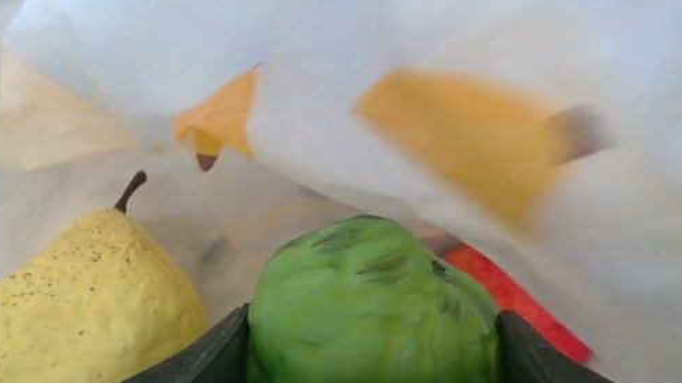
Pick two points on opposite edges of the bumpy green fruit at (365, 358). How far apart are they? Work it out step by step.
True size ≈ 5.9 cm
Edge pixels: (250, 358), (499, 358)
Size in the image = 499 - 250 = 249 px
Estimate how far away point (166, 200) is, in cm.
23.3
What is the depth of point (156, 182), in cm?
23.3
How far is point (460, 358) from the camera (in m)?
0.121
